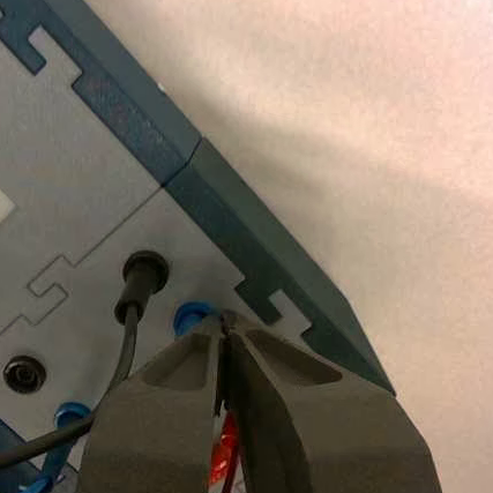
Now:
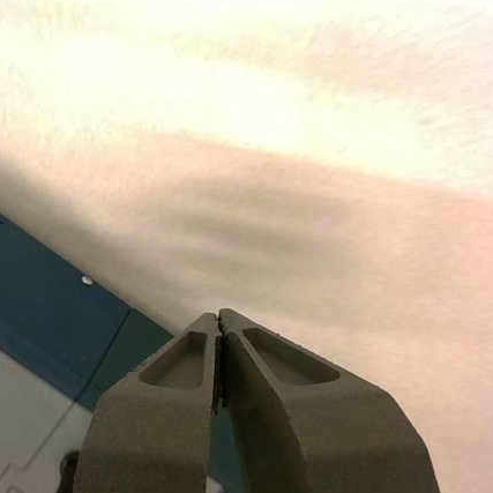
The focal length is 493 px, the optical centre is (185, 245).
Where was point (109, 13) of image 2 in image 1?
out of view
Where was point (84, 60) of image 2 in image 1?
out of view
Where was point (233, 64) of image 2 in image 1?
out of view
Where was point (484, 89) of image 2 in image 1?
out of view
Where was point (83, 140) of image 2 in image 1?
out of view
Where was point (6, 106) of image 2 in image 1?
out of view
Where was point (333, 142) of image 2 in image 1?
out of view
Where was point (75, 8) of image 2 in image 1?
out of view
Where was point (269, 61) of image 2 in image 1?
out of view
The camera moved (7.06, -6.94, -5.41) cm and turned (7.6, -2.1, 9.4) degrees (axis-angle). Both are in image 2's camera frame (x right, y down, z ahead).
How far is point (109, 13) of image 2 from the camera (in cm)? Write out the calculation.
In image 1: out of view, so can't triangulate
Estimated depth ≈ 22.6 cm
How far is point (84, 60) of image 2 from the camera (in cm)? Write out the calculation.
In image 1: out of view, so can't triangulate
Estimated depth ≈ 23.2 cm
